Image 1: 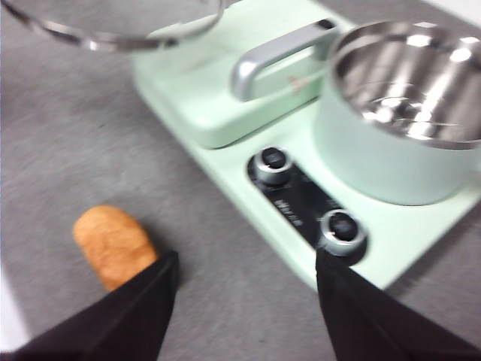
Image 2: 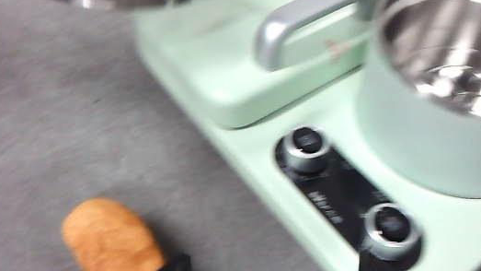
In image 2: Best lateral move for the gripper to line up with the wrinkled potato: left.
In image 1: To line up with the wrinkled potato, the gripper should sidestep left.
